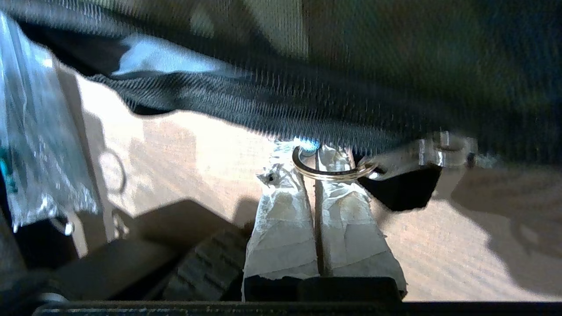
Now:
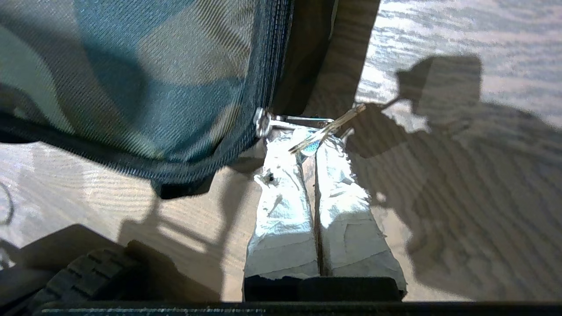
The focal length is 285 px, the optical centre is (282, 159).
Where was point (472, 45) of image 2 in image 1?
out of view
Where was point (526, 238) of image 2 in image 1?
out of view
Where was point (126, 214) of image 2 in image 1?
[244, 191]
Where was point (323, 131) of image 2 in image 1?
moved
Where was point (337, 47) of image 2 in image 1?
out of view
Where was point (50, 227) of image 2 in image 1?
[160, 198]
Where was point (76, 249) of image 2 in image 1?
[187, 223]
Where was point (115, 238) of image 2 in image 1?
[230, 217]
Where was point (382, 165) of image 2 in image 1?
out of view
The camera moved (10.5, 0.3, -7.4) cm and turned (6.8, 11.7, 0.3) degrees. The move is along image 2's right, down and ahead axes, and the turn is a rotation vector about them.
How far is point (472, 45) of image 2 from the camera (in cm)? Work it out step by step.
In image 1: out of view, so can't triangulate
Estimated depth ≈ 22.6 cm
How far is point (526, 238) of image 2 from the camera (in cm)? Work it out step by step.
In image 1: out of view, so can't triangulate
Estimated depth ≈ 25.2 cm
